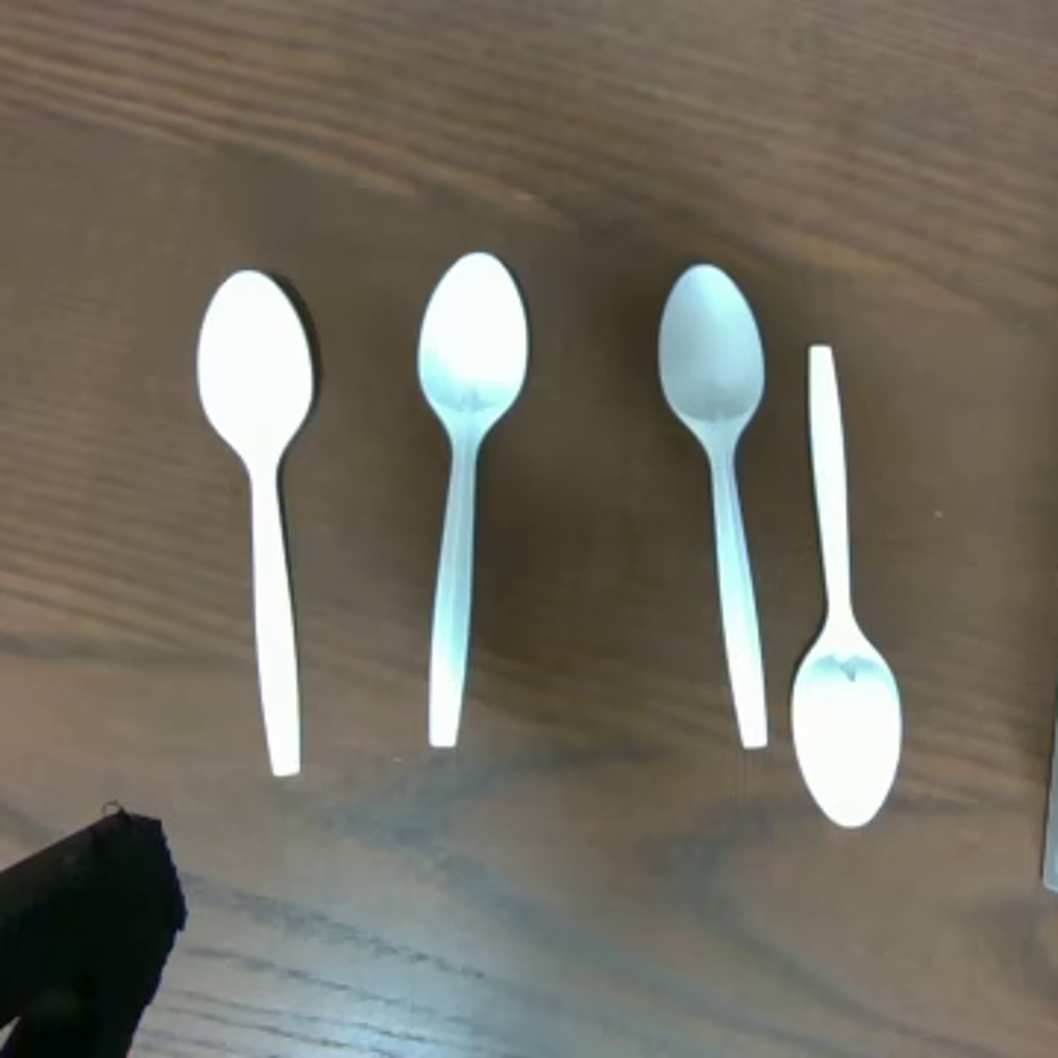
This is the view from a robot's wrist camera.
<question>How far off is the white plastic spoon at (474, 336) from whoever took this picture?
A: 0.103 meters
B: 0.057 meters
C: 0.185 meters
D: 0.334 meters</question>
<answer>D</answer>
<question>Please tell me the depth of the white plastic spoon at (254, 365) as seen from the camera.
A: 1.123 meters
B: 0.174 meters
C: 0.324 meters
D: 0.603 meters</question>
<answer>C</answer>
